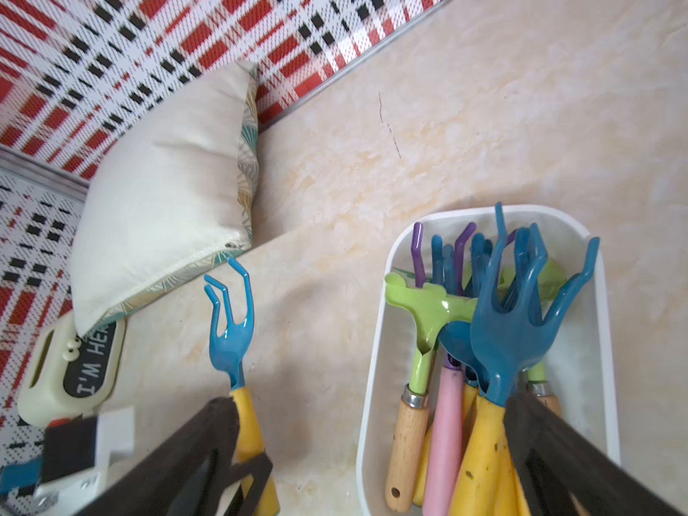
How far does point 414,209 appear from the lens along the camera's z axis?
1.184ft

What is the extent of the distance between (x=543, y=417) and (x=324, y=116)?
55.6 centimetres

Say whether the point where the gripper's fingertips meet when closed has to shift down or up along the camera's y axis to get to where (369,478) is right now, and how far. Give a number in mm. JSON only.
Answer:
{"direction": "down", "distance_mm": 112}

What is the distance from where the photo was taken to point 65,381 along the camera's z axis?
1.839ft

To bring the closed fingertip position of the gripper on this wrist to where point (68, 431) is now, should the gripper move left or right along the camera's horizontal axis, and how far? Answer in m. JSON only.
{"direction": "left", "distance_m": 0.186}

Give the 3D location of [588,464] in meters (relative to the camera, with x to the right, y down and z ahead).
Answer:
(0.057, 0.045, 0.064)

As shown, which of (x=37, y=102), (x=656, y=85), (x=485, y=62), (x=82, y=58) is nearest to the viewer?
(x=656, y=85)

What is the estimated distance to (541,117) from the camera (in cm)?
31.0

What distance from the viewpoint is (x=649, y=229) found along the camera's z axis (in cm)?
22.2

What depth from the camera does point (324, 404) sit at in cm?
33.8

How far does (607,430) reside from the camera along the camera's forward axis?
0.154m

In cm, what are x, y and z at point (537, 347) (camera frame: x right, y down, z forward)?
(13.3, 5.7, 18.8)

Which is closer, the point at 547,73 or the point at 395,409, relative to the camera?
the point at 395,409

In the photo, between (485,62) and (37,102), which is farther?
(37,102)

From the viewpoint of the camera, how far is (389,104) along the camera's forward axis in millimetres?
457

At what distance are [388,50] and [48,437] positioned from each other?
614 mm

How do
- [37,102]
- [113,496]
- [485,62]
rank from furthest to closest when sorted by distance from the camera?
[37,102] > [485,62] > [113,496]

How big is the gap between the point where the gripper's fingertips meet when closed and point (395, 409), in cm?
19.5

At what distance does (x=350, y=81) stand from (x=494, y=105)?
0.956ft

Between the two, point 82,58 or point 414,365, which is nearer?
point 414,365

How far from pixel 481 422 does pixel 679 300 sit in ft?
0.588

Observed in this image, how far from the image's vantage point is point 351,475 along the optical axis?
294 mm

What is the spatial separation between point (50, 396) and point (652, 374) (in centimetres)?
81.6

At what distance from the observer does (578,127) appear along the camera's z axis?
28.3 cm

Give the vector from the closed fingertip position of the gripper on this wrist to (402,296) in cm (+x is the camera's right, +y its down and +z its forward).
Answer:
(3.8, -2.2, 12.7)

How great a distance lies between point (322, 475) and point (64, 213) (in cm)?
90.4

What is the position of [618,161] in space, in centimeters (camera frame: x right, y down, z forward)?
(26.2, -8.6, 25.3)
